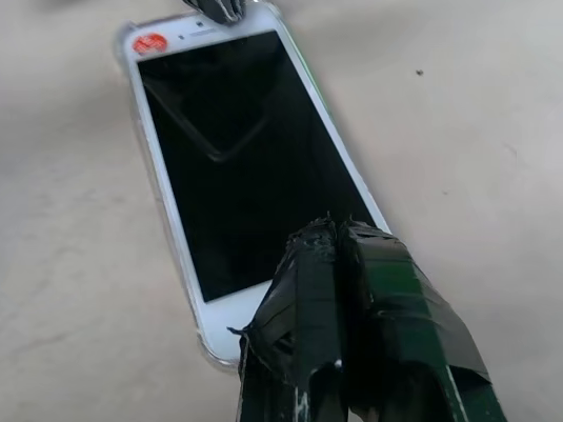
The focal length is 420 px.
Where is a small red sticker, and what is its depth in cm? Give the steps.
Pixel: (152, 43)
Edge pixels: (132, 45), (167, 41)
Apparent size = √((167 − 132)² + (45 − 41)²) = 35 px
True size ≈ 1.2 cm
Depth = focal length × true size / apparent size = 420 × 1.2 / 35 = 14.4 cm
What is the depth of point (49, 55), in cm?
14.2
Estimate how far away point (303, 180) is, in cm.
12.8
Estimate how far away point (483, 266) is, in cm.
12.1
